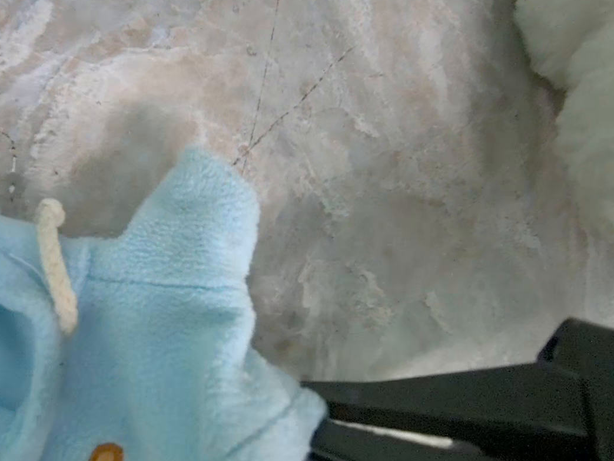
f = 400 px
<question>I want to know how far the point at x=563, y=228 is from the camera.
Options: 5.3 inches | 10.7 inches | 43.8 inches | 21.7 inches</question>
<answer>10.7 inches</answer>
<question>Looking at this photo, what's the depth of the point at x=473, y=362?
Options: 31.4 inches | 16.6 inches | 4.7 inches | 8.8 inches</question>
<answer>8.8 inches</answer>
<question>How far is the point at x=219, y=253 from where the picture was taken?
Options: 10.2 inches | 4.2 inches | 6.5 inches</question>
<answer>4.2 inches</answer>
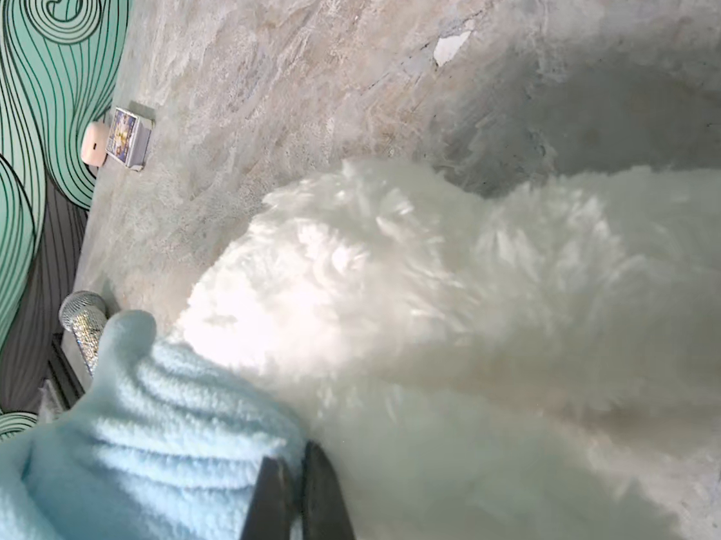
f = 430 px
<question>I want to know how far the point at x=242, y=31 is from the camera.
Options: 14.4 inches | 9.6 inches</question>
<answer>14.4 inches</answer>
<question>Looking at this photo, what's the depth of the point at x=366, y=313?
Options: 2.0 inches | 1.1 inches | 0.5 inches | 4.0 inches</question>
<answer>4.0 inches</answer>
<question>How far is the point at x=155, y=147 from where the picture was taken?
Options: 36.4 inches | 51.3 inches | 25.9 inches | 18.4 inches</question>
<answer>18.4 inches</answer>
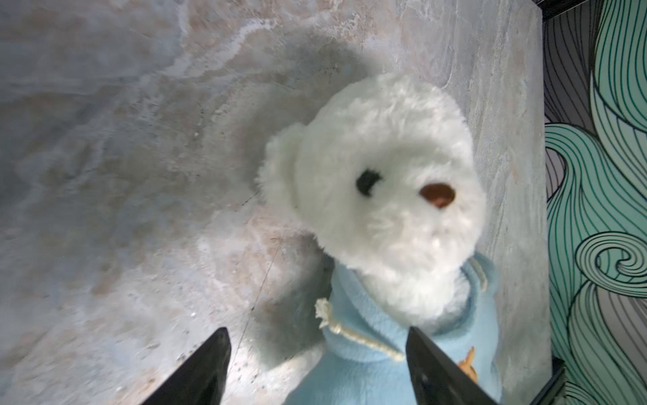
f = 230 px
<question>I want to know how far the point at x=547, y=184 is from the camera.
Options: 42.1 inches | 20.4 inches | 29.3 inches | 14.2 inches</question>
<answer>20.4 inches</answer>
<question>Looking at this photo, what's the depth of the point at x=271, y=41?
Options: 4.2 inches | 11.3 inches | 18.5 inches | 6.9 inches</question>
<answer>6.9 inches</answer>
<question>How far is the point at x=103, y=358 from where the picture was taken?
Options: 14.1 inches | 4.9 inches | 2.9 inches | 8.3 inches</question>
<answer>4.9 inches</answer>
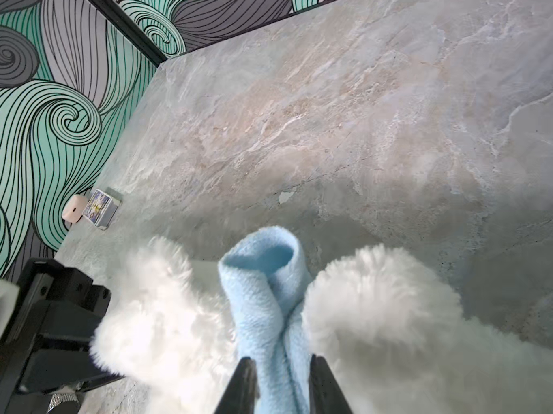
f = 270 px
<question>I want to know how far the point at x=337, y=210 is from the camera.
Options: 7.7 inches | 10.7 inches</question>
<answer>10.7 inches</answer>
<question>Looking at this photo, what's the depth of the point at x=6, y=165?
Options: 22.8 inches | 32.5 inches | 46.3 inches</question>
<answer>22.8 inches</answer>
<question>How far is the point at x=29, y=138 from where the picture was taken?
Options: 121.2 inches | 70.4 inches | 40.8 inches | 23.7 inches</question>
<answer>23.7 inches</answer>
